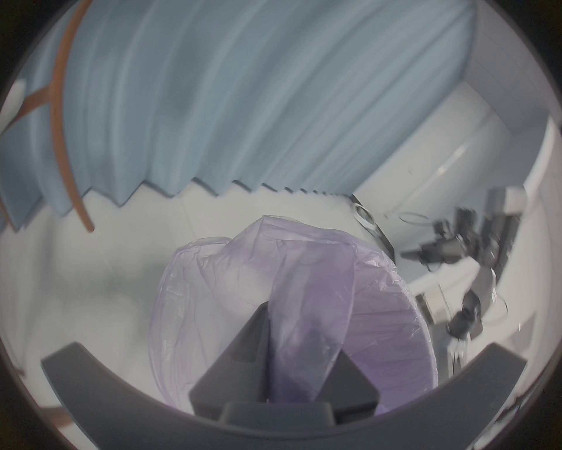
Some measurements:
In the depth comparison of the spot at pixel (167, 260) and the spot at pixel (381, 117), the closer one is the spot at pixel (167, 260).
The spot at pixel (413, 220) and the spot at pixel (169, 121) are 242.8 cm apart.
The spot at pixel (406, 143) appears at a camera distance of 141.1 cm.
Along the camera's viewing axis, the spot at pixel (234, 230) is 58.9 cm out.
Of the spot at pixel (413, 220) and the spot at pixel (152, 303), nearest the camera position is the spot at pixel (152, 303).
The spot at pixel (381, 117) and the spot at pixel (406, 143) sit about 113.8 cm from each other.
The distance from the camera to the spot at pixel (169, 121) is 29.0 cm.
